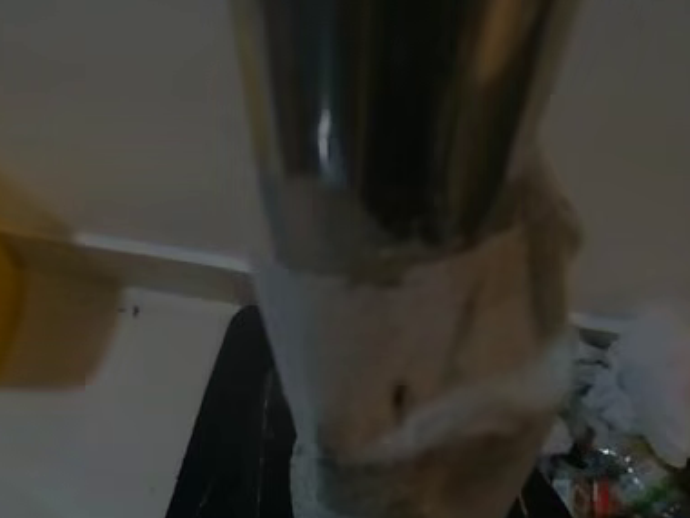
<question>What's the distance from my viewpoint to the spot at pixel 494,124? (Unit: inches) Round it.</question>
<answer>Around 3 inches.</answer>
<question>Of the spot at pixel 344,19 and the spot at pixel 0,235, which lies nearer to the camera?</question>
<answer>It's the spot at pixel 344,19.</answer>
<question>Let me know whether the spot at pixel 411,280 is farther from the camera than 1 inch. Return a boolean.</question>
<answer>true</answer>
